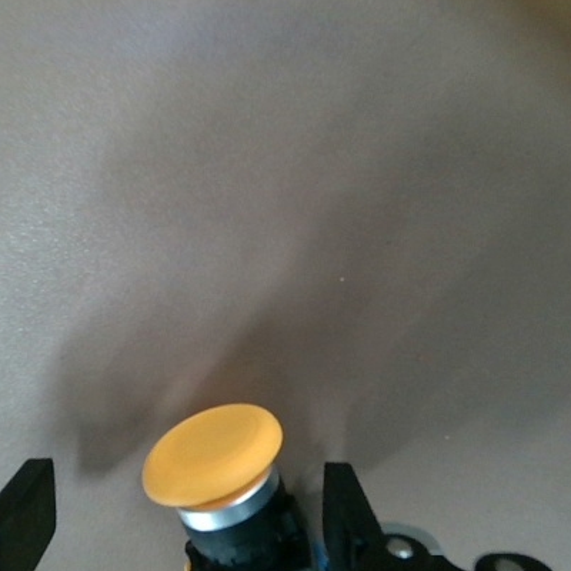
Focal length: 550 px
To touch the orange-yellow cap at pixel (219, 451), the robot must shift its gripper 1 cm right, 2 cm up and 2 cm back.
